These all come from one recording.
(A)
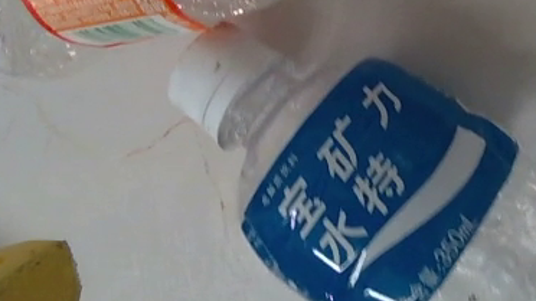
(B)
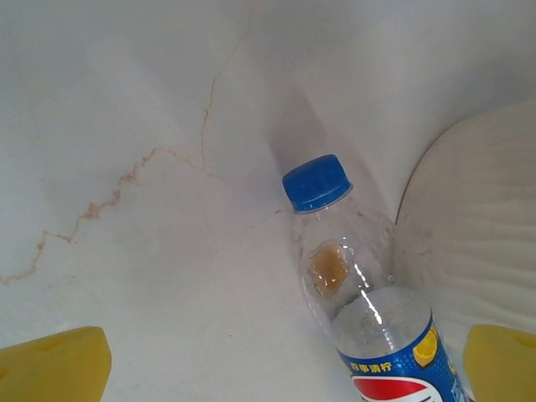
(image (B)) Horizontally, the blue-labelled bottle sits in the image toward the right.
